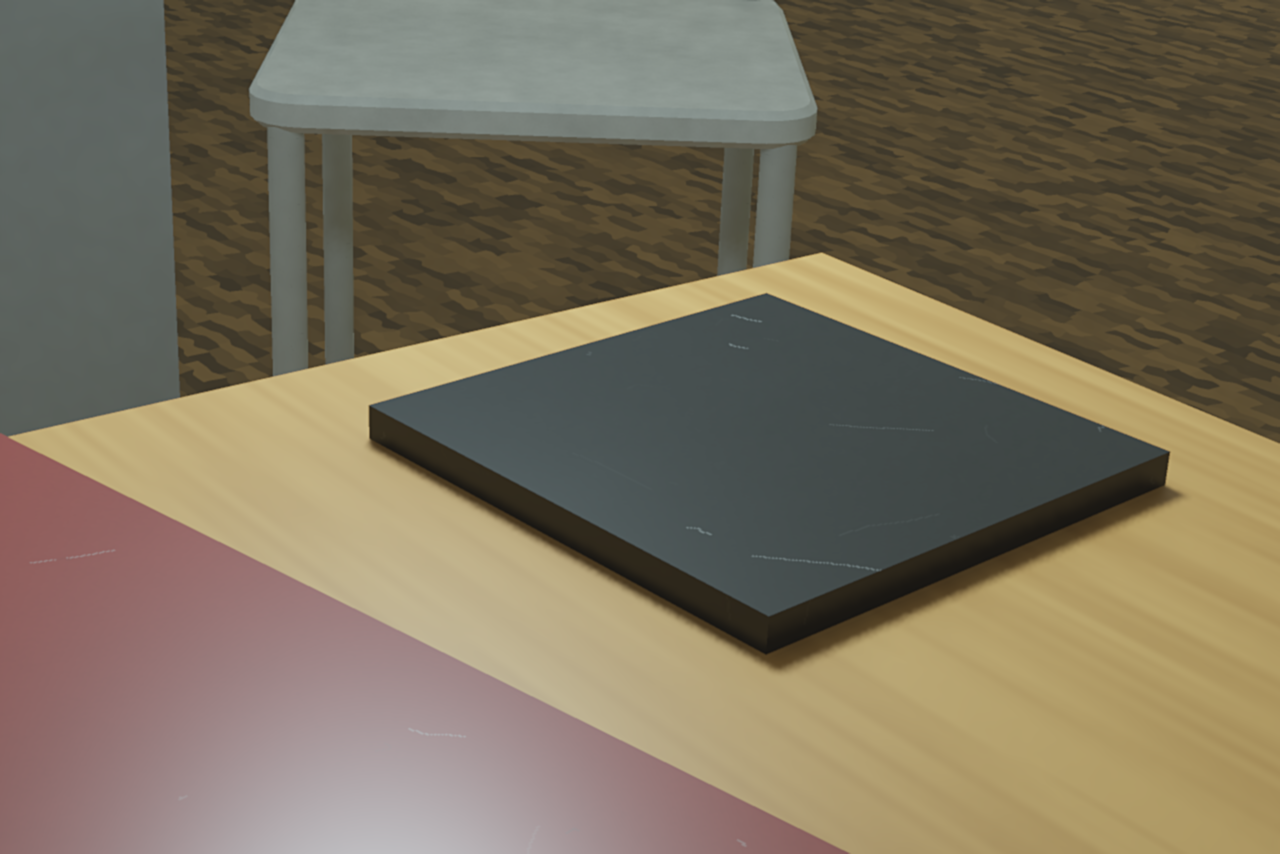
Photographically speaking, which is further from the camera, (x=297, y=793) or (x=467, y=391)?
(x=467, y=391)

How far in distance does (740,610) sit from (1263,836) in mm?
71

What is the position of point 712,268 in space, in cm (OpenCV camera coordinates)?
(8.9, -19.5, 278.2)

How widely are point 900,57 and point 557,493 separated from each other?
358.6 cm

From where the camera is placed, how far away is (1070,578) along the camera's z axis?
0.31 metres

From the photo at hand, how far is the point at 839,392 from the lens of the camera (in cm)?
35.8

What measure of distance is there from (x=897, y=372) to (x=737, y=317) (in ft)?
0.11

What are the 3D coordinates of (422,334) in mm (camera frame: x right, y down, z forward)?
(-244, -104, 2534)

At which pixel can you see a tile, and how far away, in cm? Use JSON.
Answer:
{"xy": [767, 463], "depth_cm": 33.2}

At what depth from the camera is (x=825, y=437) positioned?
0.34 metres

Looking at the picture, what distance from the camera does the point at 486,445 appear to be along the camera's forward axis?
1.093 feet

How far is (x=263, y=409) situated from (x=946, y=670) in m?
0.12

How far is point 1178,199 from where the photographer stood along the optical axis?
3132 mm

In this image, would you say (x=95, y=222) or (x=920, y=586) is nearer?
(x=920, y=586)

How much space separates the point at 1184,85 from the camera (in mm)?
3724

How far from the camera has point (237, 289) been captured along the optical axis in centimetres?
264.2

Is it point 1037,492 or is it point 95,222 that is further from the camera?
point 95,222

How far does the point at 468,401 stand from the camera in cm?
34.8
